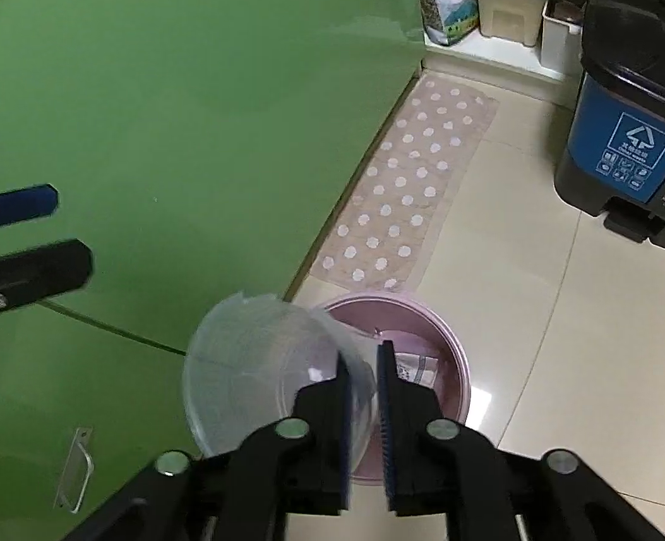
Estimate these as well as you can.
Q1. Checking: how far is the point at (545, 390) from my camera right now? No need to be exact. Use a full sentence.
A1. In this image, the depth of the point at (545, 390) is roughly 581 millimeters.

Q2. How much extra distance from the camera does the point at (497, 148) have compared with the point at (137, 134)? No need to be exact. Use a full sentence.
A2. Subtracting the depth of the point at (137, 134) from that of the point at (497, 148) gives 452 millimeters.

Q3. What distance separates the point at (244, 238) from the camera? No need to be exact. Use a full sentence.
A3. The picture puts the point at (244, 238) at a depth of 543 millimeters.

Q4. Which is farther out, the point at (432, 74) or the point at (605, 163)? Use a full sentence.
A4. Given the point at (432, 74) and the point at (605, 163), the farther one from the lens is the point at (432, 74).

